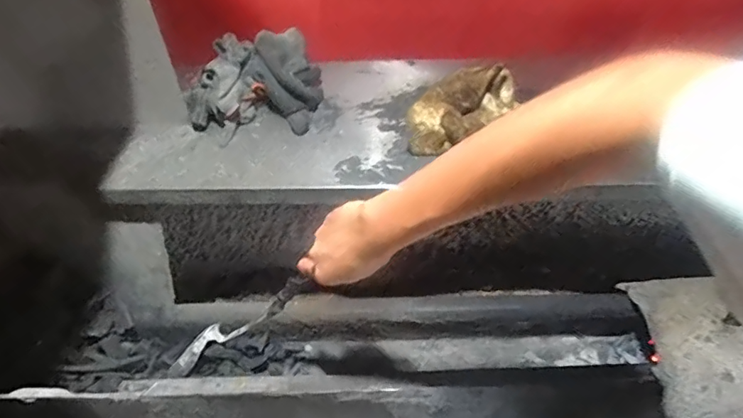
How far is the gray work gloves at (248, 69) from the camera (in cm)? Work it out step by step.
Endpoints: (183, 96), (323, 96)
Actual size ≈ 22.1 cm
Apparent size = 323 - 183 = 140 px
Focal length ≈ 520 px
Distance from the camera = focal length * actual size / apparent size = 520 * 22.1 / 140 = 82.1 cm
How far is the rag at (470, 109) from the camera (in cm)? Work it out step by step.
Endpoints: (407, 145), (513, 78)
Actual size ≈ 18.1 cm
Apparent size = sqrt((513 - 407)^2 + (145 - 78)^2) = 125 px
Distance from the camera = focal length * actual size / apparent size = 520 * 18.1 / 125 = 75.3 cm
